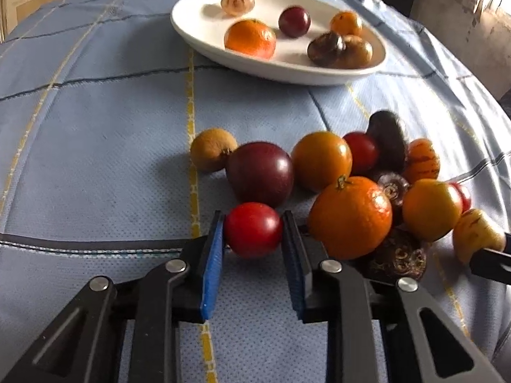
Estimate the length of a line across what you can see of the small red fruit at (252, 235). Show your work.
True size ≈ 2.6 cm
Edges: (252, 202), (252, 258)
Size in the image = 258 - 202 = 56 px
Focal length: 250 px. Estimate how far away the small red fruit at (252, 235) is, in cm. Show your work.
Distance = focal length * true size / size in the image = 250 * 2.6 / 56 = 11.6 cm
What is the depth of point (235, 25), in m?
0.203
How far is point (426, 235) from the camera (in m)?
0.112
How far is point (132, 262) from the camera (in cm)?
11.9
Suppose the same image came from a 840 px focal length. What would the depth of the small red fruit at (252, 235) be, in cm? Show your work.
Distance = focal length * true size / size in the image = 840 * 2.6 / 56 = 39.0 cm
